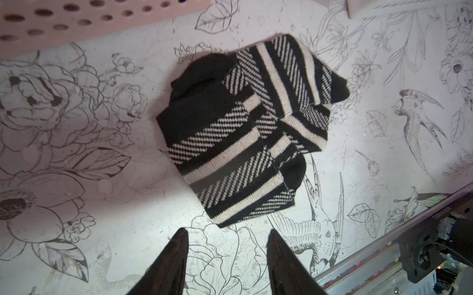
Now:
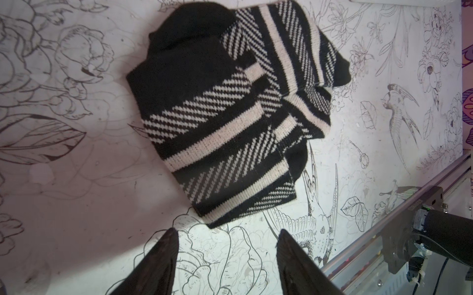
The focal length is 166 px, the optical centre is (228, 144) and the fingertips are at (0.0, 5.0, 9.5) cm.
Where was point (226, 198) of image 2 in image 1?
[231, 204]
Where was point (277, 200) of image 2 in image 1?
[276, 206]
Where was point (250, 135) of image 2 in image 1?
[249, 154]
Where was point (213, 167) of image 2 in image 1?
[219, 180]
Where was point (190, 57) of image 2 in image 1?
[199, 101]
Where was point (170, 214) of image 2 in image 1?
[189, 216]
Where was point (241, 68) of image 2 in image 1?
[240, 102]
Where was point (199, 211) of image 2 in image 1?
[210, 214]
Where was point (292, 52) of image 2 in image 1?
[286, 81]
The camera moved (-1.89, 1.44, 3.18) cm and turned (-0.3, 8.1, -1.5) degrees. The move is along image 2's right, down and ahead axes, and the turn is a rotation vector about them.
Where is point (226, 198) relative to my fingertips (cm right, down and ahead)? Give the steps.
Same point in image 1: (231, 204)
Lens distortion: small
Without the rotation = (231, 204) rotated by (0.3, -8.1, 1.5) degrees = (206, 203)
Disparity in x = 206 − 226 = -20 px
Pixels from centre = 206 − 228 = -22 px
Depth = (focal length × move right − pixels from centre × move ahead) / disparity = (166 × (-1.89) − (-22) × 3.18) / (-20) = (-313.74 − (-69.96)) / (-20) = -243.78 / (-20) = 12.2 cm
Right of the camera ≈ -0.1 cm
Down from the camera ≈ 3.7 cm
From the fingertips = (right, down, depth) − fingertips = (-0.1, 3.7, 12.2) − (0.0, 5.0, 9.5) = (-0.1, -1.3, 2.7) cm
If I closed now, would that point be between the fingertips? no
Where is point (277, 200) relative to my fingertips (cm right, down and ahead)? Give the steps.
Same point in image 1: (276, 206)
Lens distortion: small
Without the rotation = (276, 206) rotated by (0.3, -8.1, 1.5) degrees = (250, 204)
Disparity in x = 250 − 277 = -27 px
Pixels from centre = 250 − 228 = 22 px
Depth = (focal length × move right − pixels from centre × move ahead) / disparity = (166 × (-1.89) − 22 × 3.18) / (-27) = (-313.74 − 69.96) / (-27) = -383.7 / (-27) = 14.2 cm
Right of the camera ≈ 4.2 cm
Down from the camera ≈ 4.5 cm
From the fingertips = (right, down, depth) − fingertips = (4.2, 4.5, 14.2) − (0.0, 5.0, 9.5) = (4.2, -0.5, 4.7) cm
If I closed now, would that point be between the fingertips? no
